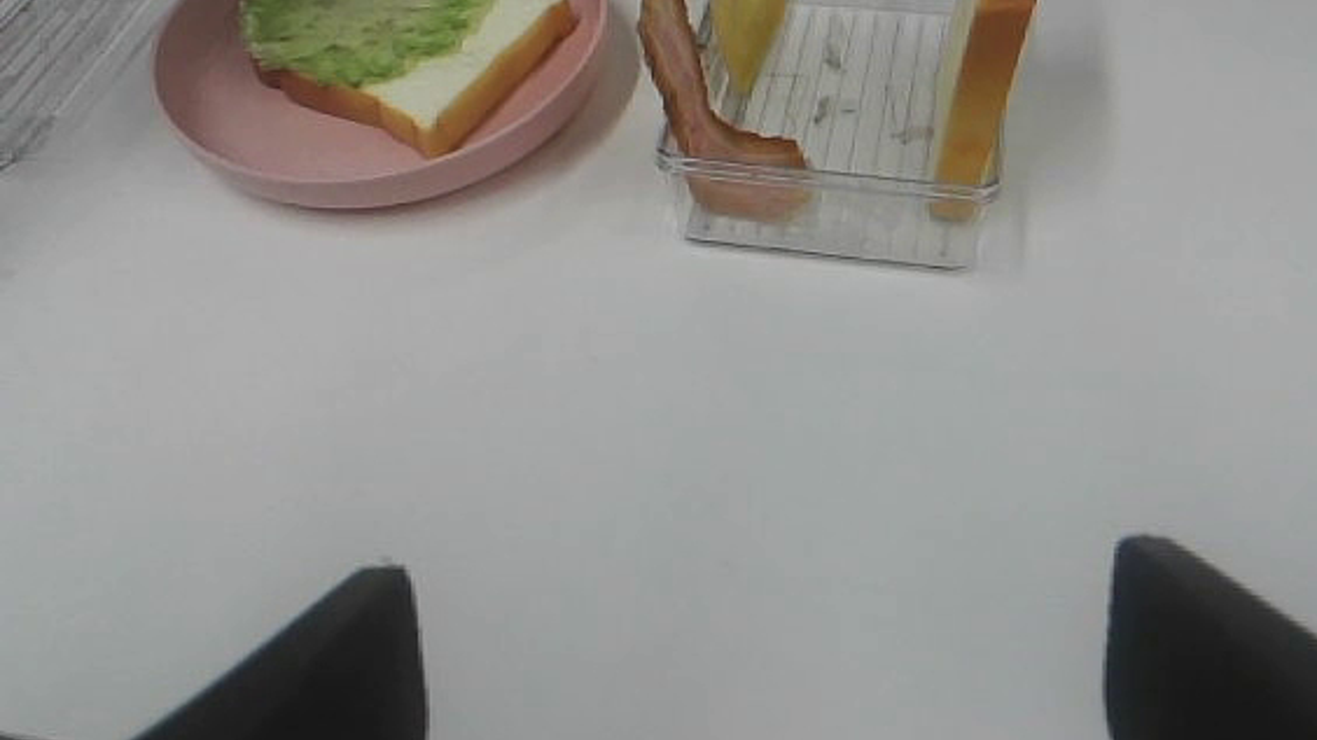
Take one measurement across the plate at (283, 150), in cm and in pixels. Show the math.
Real size ≈ 20.0 cm
Edge pixels: (155, 54), (601, 54)
Size in pixels = 601 - 155 = 446 px
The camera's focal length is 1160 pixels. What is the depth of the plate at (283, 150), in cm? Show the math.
Distance = focal length * real size / size in pixels = 1160 * 20.0 / 446 = 52.0 cm
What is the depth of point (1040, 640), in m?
0.368
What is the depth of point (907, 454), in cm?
41.4
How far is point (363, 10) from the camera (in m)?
0.542
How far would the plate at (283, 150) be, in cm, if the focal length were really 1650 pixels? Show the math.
Distance = focal length * real size / size in pixels = 1650 * 20.0 / 446 = 74.0 cm
